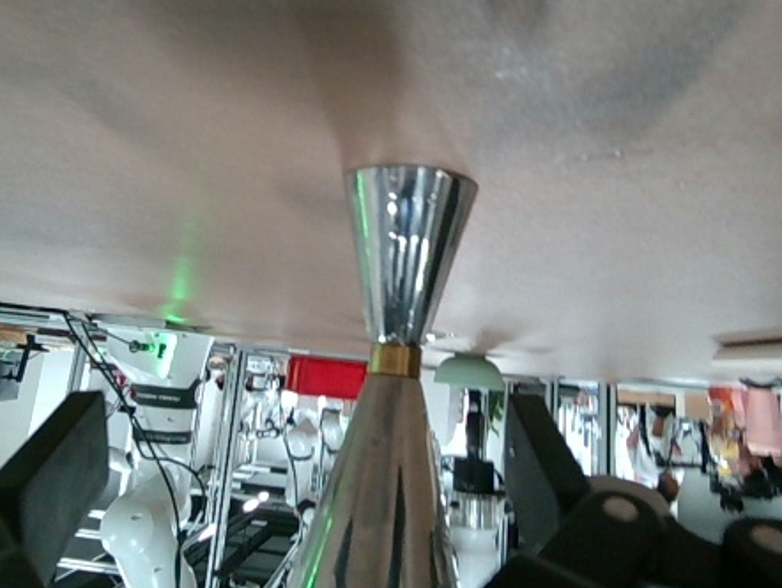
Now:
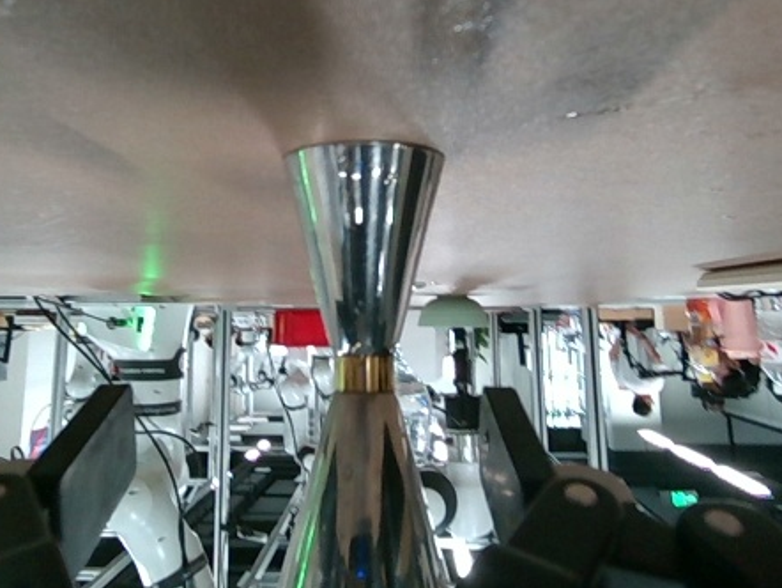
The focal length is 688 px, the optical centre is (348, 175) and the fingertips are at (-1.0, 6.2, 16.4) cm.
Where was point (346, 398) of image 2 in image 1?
[378, 379]
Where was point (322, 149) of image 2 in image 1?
[377, 169]
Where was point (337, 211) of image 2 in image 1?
[384, 221]
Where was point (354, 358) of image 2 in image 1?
[389, 346]
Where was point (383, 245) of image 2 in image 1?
[421, 253]
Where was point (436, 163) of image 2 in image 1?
[470, 191]
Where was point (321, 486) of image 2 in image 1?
[342, 473]
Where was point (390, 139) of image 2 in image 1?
[434, 165]
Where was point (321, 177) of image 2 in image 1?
[373, 192]
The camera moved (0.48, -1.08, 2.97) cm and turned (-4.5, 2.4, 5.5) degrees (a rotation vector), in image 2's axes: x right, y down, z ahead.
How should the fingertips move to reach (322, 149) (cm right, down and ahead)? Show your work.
In image 1: (377, 169)
Lens distortion: small
Without the rotation = (377, 169) rotated by (4.5, -2.4, -5.5) degrees = (345, 114)
Shift in y = 114 - 149 = -35 px
Pixels from centre = 114 - 175 = -61 px
Depth = (focal length · move down - pixels from centre · move ahead) / shift = (688 · (-1.08) - (-61) · 2.97) / (-35) = (-743.04 - (-181.17)) / (-35) = -561.87 / (-35) = 16.1 cm
Right of the camera = (x - centre x) · depth / focal length = (322 - 348) · 16.1 / 688 = -0.6 cm
Down from the camera = (y - centre y) · depth / focal length = (149 - 175) · 16.1 / 688 = -0.6 cm
From the fingertips = (right, down, depth) - fingertips = (-0.6, -0.6, 16.1) - (-1.0, 6.2, 16.4) = (0.4, -6.8, -0.3) cm
Between the fingers? no
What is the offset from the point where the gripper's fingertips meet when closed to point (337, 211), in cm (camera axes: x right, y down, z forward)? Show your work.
In image 1: (384, 221)
Lens distortion: small
Without the rotation = (384, 221) rotated by (4.5, -2.4, -5.5) degrees = (357, 165)
Shift in y = 165 - 211 = -46 px
Pixels from centre = 165 - 175 = -10 px
Depth = (focal length · move down - pixels from centre · move ahead) / shift = (688 · (-1.08) - (-10) · 2.97) / (-46) = (-743.04 - (-29.7)) / (-46) = -713.34 / (-46) = 15.5 cm
Right of the camera = (x - centre x) · depth / focal length = (337 - 348) · 15.5 / 688 = -0.2 cm
Down from the camera = (y - centre y) · depth / focal length = (211 - 175) · 15.5 / 688 = 0.8 cm
From the fingertips = (right, down, depth) - fingertips = (-0.2, 0.8, 15.5) - (-1.0, 6.2, 16.4) = (0.8, -5.4, -0.9) cm
Between the fingers? no
